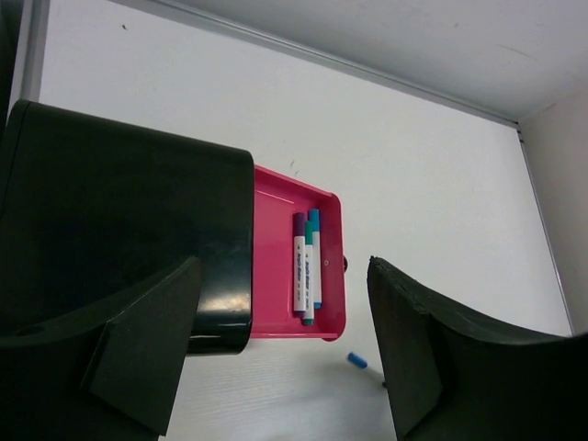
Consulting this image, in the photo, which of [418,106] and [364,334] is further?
[418,106]

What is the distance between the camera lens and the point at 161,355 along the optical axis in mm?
109

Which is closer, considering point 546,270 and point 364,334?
point 364,334

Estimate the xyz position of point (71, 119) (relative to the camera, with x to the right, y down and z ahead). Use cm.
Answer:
(-17.5, -7.8, 27.5)

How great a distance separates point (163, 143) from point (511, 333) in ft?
0.98

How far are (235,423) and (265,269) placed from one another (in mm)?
209

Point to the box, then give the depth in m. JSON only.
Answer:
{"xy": [111, 202], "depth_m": 0.272}

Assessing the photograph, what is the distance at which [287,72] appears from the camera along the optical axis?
25.54 inches

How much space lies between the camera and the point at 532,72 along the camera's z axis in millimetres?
882

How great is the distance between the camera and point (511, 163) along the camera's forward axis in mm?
954

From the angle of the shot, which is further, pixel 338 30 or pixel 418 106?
pixel 418 106

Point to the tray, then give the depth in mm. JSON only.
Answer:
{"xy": [276, 277], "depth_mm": 396}

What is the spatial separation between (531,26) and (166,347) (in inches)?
36.77

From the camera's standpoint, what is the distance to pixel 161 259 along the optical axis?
278 mm

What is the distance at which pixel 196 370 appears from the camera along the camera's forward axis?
43.6 centimetres

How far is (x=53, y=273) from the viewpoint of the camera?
24.1 centimetres

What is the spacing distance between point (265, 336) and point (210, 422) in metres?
0.18

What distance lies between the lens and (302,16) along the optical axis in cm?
65.4

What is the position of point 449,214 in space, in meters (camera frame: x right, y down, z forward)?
(0.323, -0.013, 0.760)
